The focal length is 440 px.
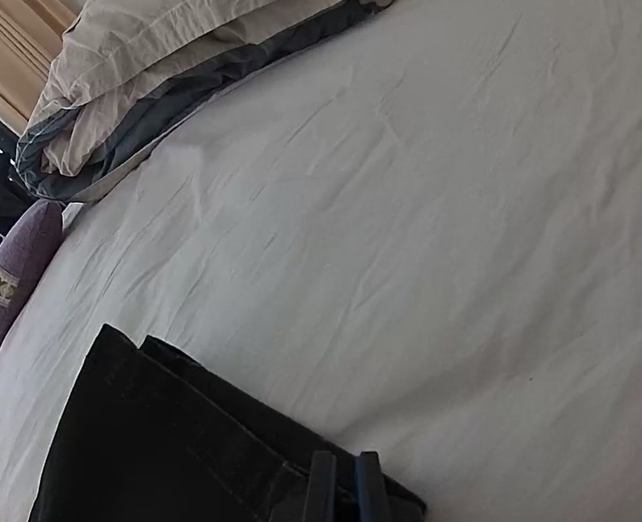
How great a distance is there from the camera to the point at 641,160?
159 millimetres

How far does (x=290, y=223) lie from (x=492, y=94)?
0.160 m

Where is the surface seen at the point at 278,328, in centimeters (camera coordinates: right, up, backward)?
(-2.1, -3.3, -21.4)

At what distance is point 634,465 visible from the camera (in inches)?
3.49

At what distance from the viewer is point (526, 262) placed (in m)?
0.159

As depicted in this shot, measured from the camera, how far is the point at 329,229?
0.249m

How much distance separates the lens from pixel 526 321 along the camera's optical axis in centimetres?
14.2

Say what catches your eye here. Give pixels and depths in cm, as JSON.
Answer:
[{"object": "pants", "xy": [144, 463], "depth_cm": 18.0}, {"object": "purple pillow", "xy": [20, 265], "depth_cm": 83.9}, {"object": "bed", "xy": [483, 216], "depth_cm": 18.8}]

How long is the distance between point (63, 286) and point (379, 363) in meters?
0.629

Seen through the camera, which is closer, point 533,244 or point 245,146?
point 533,244

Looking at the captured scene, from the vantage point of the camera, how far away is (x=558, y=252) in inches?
6.05

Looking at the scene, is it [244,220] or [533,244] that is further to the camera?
[244,220]

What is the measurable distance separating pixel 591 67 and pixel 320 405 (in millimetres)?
268

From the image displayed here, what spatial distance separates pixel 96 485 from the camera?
186mm

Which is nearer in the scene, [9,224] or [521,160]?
[521,160]

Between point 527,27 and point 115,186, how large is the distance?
849mm

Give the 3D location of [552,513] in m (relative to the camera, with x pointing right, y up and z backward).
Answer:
(0.066, -0.068, -0.094)

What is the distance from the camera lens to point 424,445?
0.432 ft
